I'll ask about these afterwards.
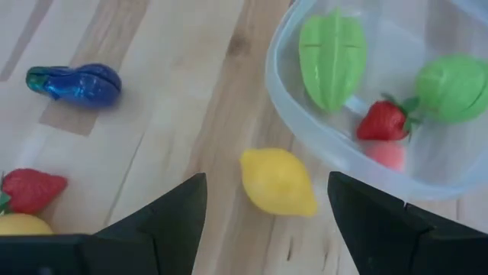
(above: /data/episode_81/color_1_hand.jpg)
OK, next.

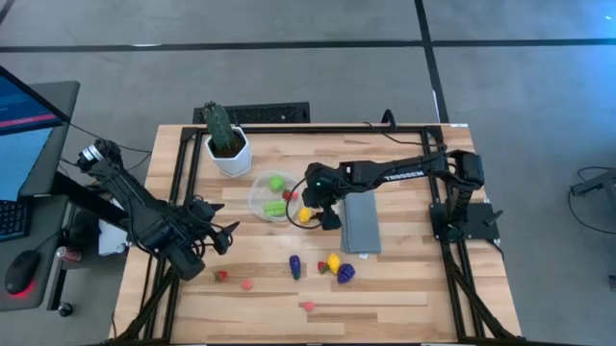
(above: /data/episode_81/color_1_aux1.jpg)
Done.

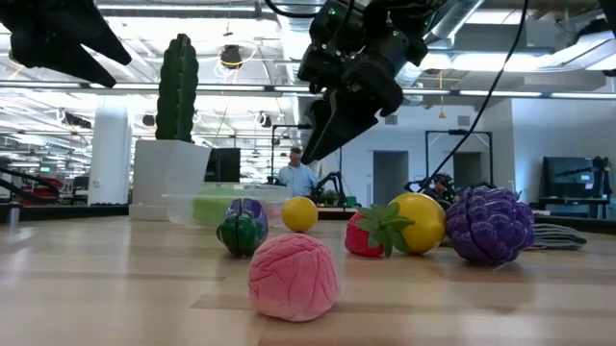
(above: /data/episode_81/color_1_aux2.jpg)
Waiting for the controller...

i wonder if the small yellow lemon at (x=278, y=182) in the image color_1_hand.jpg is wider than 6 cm Nope.
